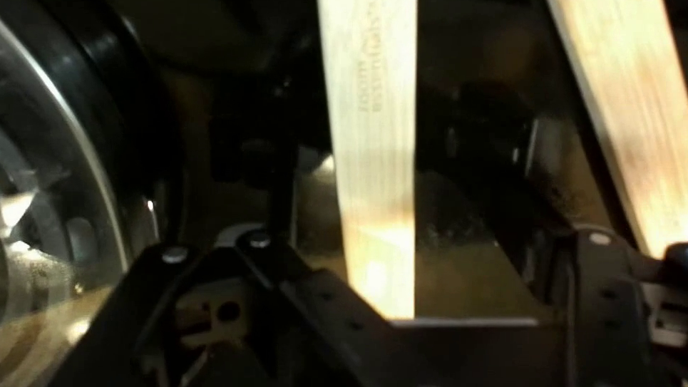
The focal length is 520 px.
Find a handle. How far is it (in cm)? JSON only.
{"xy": [372, 78], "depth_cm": 14.5}
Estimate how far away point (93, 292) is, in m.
0.162
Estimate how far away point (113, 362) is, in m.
0.084
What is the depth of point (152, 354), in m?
0.088
